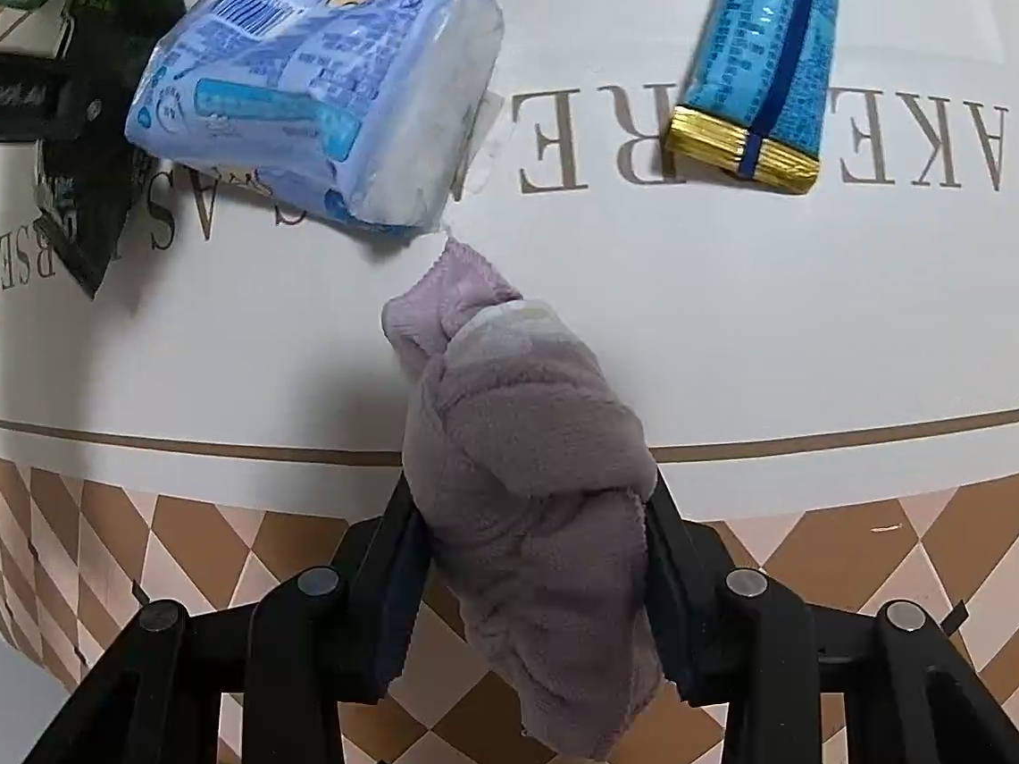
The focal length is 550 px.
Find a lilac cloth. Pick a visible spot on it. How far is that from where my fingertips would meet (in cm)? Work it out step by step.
Where the fingertips would meet: pixel (535, 487), depth ≈ 12.9 cm
Lilac cloth: pixel (531, 472), depth ≈ 9.1 cm
Forward = object depth - fingertip depth = 9.1 - 12.9 = -3.8 cm
Right of the fingertips ≈ -0.1 cm
Down from the fingertips ≈ -1.4 cm
Distance = √(forward² + right² + down²) = √((-3.8)² + (-0.1)² + (-1.4)²) = 4.1 cm
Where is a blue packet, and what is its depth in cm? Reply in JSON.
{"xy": [328, 88], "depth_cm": 12.6}
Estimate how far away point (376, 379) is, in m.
0.172
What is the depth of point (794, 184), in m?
0.141
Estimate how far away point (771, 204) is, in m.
0.146
